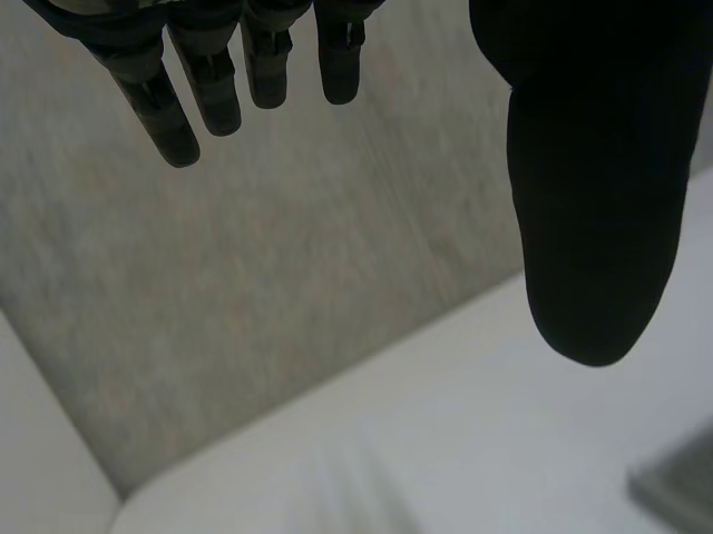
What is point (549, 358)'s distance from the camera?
449mm

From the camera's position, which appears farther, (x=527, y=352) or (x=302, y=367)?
(x=302, y=367)

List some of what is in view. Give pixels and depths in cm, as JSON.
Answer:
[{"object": "towel", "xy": [681, 480], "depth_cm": 26.2}]

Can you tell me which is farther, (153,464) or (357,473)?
(153,464)

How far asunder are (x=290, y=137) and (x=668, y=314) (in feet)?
1.71

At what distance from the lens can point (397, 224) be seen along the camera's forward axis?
0.69 metres

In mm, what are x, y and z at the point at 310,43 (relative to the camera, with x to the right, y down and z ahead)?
(-70, -338, 646)

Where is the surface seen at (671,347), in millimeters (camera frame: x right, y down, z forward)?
(270, 66, 373)

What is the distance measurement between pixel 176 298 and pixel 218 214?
136 mm

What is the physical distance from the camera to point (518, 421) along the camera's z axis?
0.38m

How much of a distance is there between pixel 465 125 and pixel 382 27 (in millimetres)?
198

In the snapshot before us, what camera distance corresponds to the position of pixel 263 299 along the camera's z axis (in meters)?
0.65

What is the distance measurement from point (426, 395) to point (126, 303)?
431 mm

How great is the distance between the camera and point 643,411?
1.062 feet

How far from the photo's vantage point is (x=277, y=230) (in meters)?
0.65

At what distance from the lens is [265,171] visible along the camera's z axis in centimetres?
64.4

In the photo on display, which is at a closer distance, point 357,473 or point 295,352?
point 357,473

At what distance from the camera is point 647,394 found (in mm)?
337
